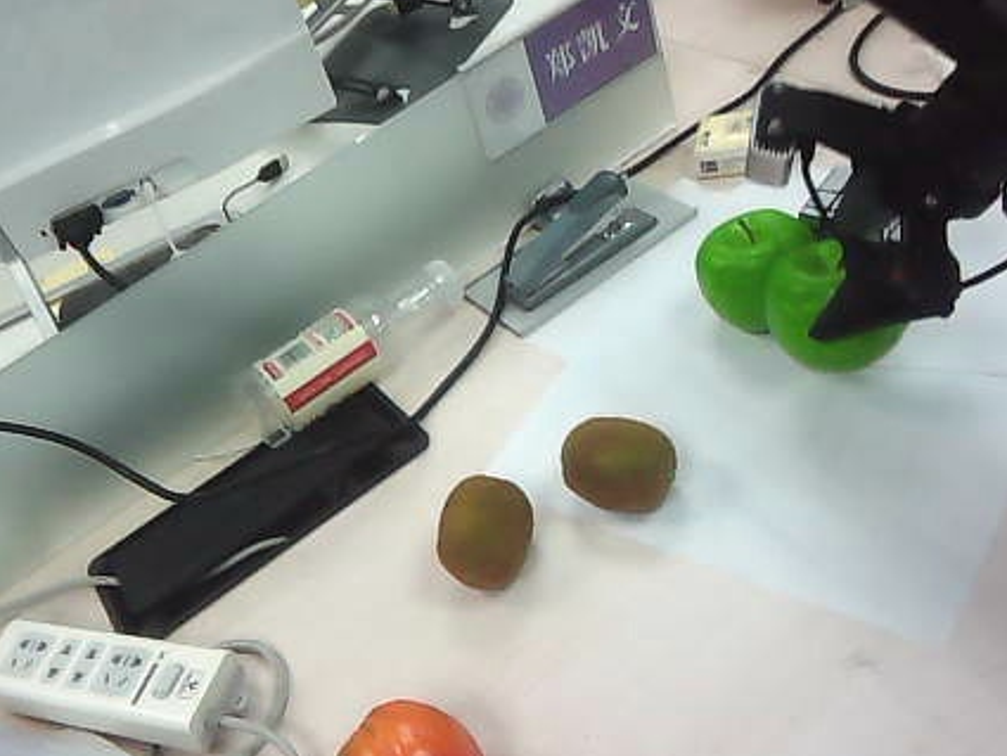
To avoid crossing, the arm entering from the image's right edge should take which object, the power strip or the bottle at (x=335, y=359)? The bottle.
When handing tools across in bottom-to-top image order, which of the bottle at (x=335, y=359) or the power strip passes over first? The power strip.
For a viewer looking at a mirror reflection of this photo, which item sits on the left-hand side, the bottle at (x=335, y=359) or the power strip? The bottle.
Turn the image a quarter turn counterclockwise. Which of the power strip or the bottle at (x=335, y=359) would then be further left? The bottle.
